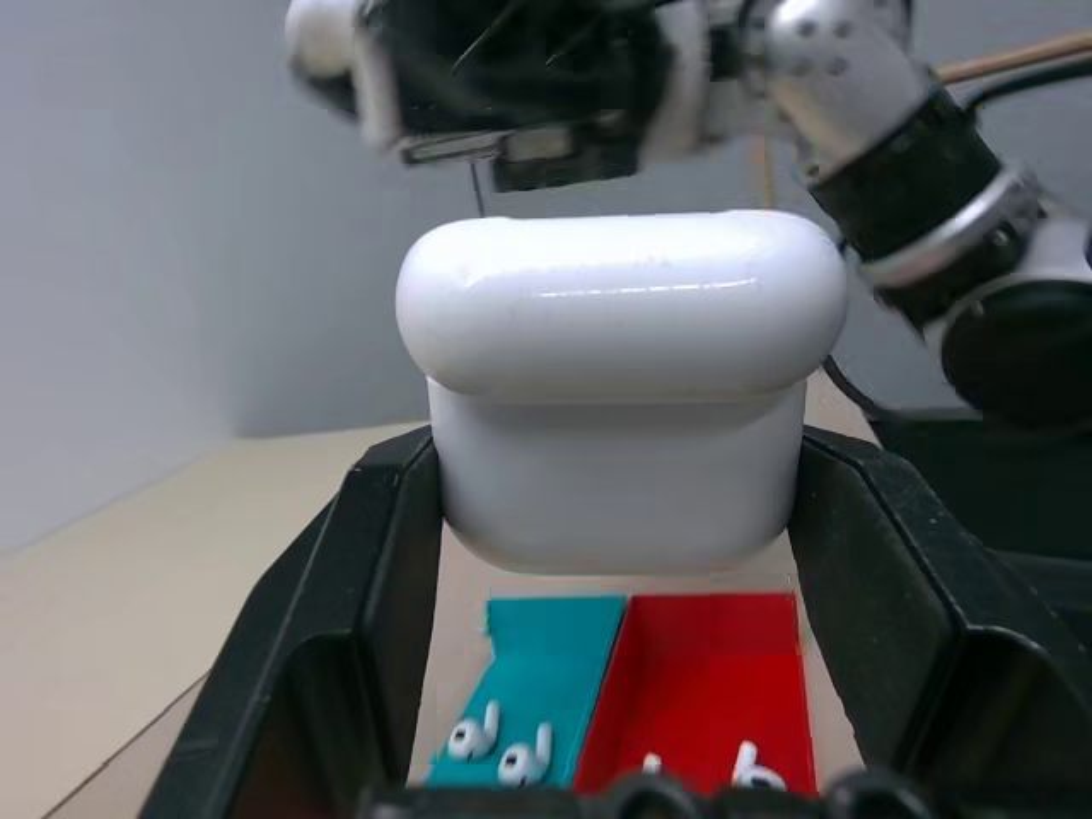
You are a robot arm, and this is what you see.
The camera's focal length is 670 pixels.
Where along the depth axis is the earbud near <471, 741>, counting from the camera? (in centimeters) 26.7 cm.
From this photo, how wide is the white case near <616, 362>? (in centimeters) 4.7 cm.
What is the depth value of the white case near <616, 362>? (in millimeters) 73 mm.
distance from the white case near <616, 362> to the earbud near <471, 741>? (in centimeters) 24.0 cm.
